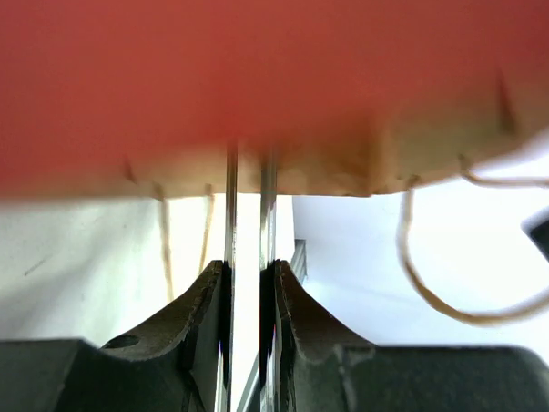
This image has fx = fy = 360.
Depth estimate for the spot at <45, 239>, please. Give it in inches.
5.3in
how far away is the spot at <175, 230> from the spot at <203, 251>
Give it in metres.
0.047m
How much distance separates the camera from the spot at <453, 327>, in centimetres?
64.4cm
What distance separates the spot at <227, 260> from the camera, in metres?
0.133m
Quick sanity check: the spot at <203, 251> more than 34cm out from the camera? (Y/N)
N
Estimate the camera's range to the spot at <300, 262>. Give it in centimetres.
63.5cm
